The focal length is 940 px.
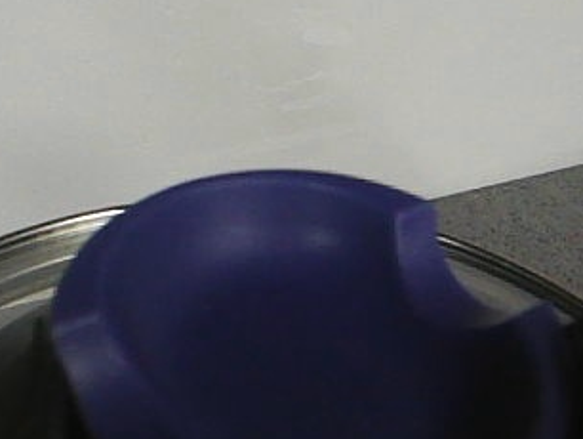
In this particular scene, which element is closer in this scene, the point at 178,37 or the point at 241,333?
the point at 241,333

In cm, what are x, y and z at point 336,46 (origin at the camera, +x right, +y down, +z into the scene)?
(1.9, -7.3, 39.5)

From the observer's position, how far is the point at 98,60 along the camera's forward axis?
0.36 metres

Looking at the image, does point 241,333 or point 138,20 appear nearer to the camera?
point 241,333

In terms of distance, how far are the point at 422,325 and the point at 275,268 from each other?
0.02 m

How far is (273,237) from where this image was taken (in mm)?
133

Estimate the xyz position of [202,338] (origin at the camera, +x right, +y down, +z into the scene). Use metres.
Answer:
(-0.011, 0.015, 0.121)

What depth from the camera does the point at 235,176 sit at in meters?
0.13

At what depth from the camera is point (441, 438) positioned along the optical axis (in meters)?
0.11

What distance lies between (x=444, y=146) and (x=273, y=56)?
11.1 centimetres

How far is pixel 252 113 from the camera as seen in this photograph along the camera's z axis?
0.40m

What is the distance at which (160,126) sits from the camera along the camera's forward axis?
0.39 m

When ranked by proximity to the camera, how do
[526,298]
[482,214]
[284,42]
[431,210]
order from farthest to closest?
[482,214], [284,42], [526,298], [431,210]

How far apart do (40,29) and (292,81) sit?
0.11 m

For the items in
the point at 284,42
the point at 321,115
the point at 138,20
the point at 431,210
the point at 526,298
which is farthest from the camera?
the point at 321,115

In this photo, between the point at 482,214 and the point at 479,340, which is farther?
the point at 482,214

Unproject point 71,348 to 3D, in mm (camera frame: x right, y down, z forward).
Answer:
(-23, 14, 104)

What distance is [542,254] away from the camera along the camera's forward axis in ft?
1.44

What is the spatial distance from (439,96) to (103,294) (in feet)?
1.12

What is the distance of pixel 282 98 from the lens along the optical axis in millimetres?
399

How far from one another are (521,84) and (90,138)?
0.21 m

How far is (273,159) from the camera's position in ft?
1.36

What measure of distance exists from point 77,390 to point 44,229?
0.344 ft
